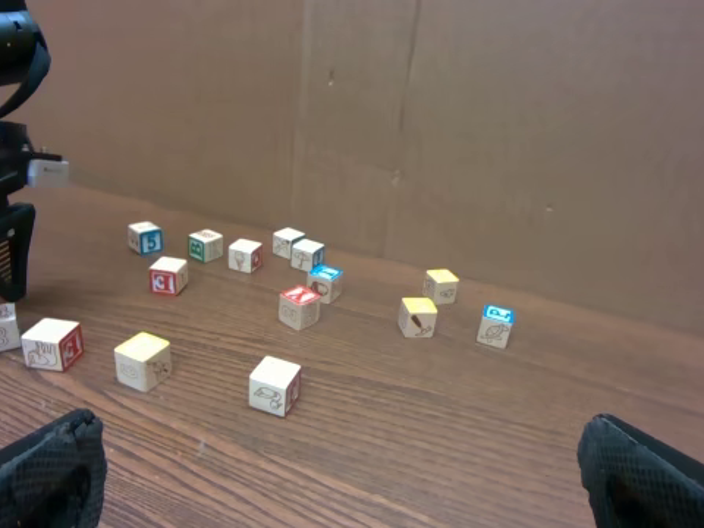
- Should you shift left or right to be lined up with the red-lettered cube seen at x=170, y=269?
- left
- how far left or right do the fingers have to go to be in line with the red-marked cube seen at x=301, y=302
Roughly is fine.
- left 53 millimeters
- How far is the red-marked cube seen at x=301, y=302 from me, looking through this camera? Roughly is fine.
- about 461 millimeters
- Estimate how much forward motion is left before the fingertips draw level with the red-lettered cube seen at x=170, y=269. Roughly is fine.
- about 373 millimeters
